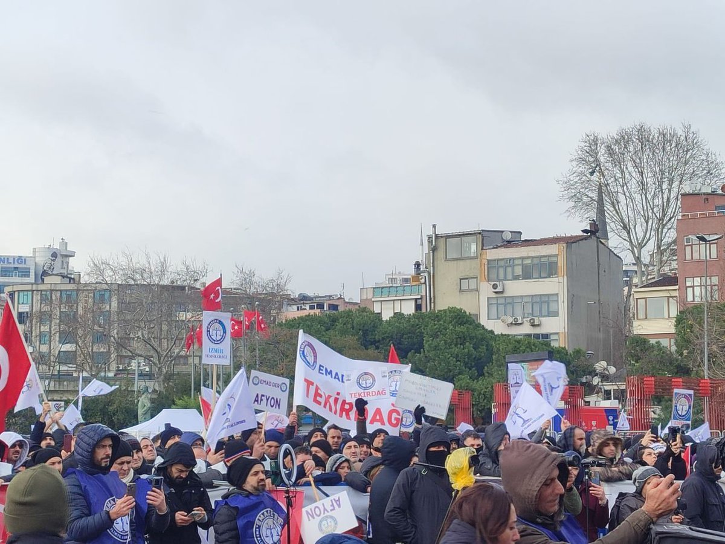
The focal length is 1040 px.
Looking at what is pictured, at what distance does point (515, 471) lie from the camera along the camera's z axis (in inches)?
164

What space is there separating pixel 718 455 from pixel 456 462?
8.21ft

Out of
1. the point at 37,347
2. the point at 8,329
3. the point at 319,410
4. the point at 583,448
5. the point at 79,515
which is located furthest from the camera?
the point at 37,347

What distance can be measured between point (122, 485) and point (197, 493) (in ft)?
1.92

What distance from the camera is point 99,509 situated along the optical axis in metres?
6.32

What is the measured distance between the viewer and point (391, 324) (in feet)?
204

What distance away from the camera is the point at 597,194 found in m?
58.5

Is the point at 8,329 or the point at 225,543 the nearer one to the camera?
the point at 225,543

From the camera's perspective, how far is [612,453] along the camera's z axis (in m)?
8.03

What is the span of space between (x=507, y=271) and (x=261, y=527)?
63.2 metres

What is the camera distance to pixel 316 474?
930cm

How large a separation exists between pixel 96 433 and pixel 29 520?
7.44 ft

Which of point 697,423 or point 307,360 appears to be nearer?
point 307,360

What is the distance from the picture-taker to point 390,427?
46.0ft

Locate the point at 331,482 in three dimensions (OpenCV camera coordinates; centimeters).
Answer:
(-26, 179, 882)

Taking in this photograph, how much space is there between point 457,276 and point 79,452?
217 ft

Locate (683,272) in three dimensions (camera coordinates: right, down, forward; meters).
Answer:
(18.61, 0.02, 60.03)

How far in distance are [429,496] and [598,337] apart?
64898mm

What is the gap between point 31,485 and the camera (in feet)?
13.6

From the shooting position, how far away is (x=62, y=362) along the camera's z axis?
65.9m

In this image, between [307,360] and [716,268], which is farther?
[716,268]

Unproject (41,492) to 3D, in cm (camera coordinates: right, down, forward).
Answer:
(-128, 88, 415)

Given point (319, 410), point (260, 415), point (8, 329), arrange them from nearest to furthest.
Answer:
point (8, 329), point (319, 410), point (260, 415)
